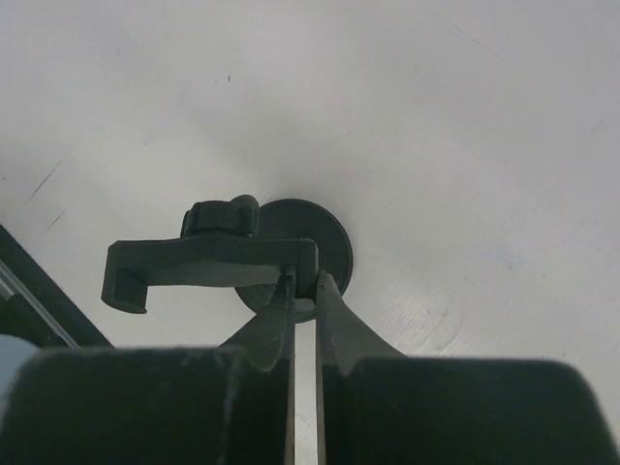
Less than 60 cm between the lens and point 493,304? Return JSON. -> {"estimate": true}
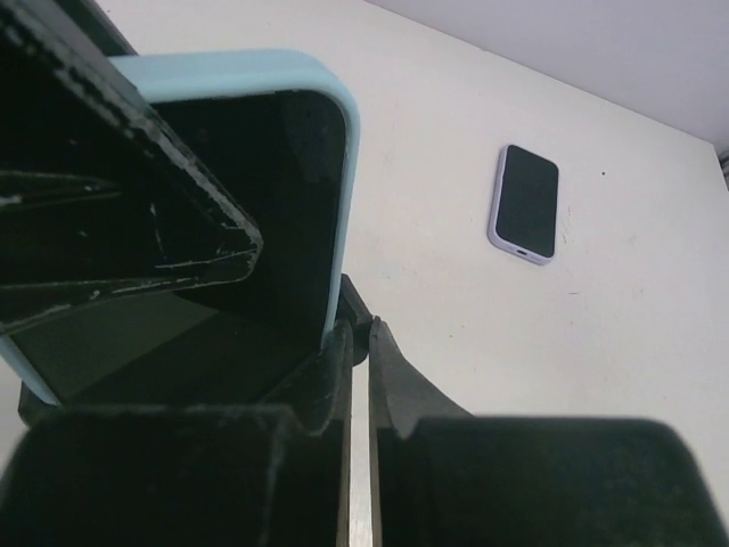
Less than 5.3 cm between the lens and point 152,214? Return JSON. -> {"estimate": false}
